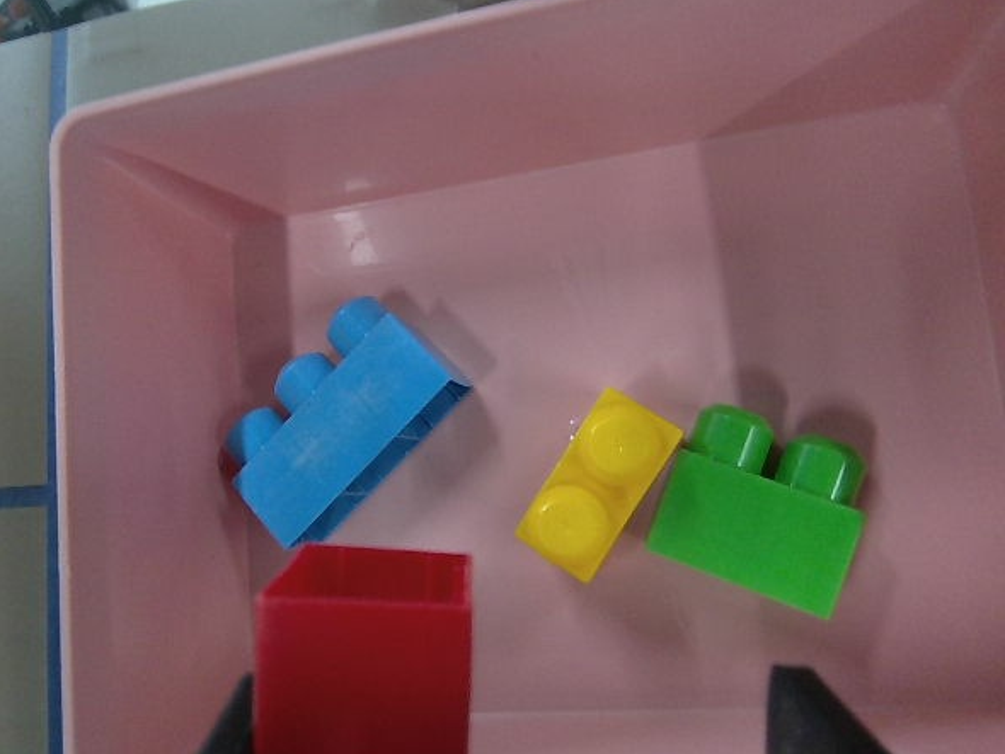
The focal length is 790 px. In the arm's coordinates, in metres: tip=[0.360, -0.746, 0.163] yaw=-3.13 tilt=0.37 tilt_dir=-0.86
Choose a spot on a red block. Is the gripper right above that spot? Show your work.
Red block: at (360, 674)
Spot straight below the gripper: (522, 688)
Error right in the picture ≈ -0.015 m
Error up in the picture ≈ 0.010 m
Picture right, in the arm's axes = (cos(yaw), sin(yaw)) = (cos(-3.13), sin(-3.13)) = (-1.000, -0.012)
Picture up, in the arm's axes = (-sin(yaw), cos(yaw)) = (0.012, -1.000)
Move = error right × picture right + error up × picture up = -0.015 × (-1.000, -0.012) + 0.010 × (0.012, -1.000) = (0.015, -0.010) m
Target = tip + move = (0.360, -0.746) + (0.015, -0.010) = (0.375, -0.756) m
Length of the move = √(0.015² + (-0.010)²) = 0.018 m
Lined up (within 0.02 m)? 0.018 < 0.02, so yes
